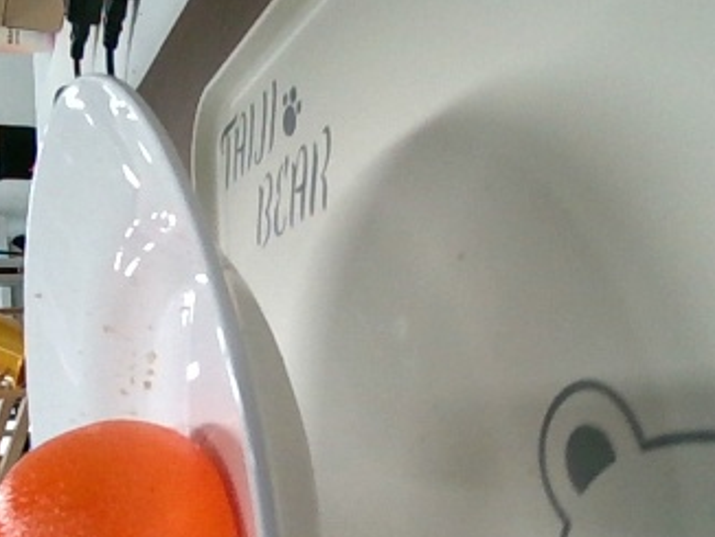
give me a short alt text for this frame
Tilted wrist-cam view of tabletop items
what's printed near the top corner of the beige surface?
TAIJI BEAR with a paw print
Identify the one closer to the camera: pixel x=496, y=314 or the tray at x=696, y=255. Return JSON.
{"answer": "tray at x=696, y=255"}
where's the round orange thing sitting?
It's in the shiny white dish.
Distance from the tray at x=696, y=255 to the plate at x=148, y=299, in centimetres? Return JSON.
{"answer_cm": 15.0}
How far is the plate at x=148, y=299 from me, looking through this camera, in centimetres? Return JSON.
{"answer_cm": 24.3}
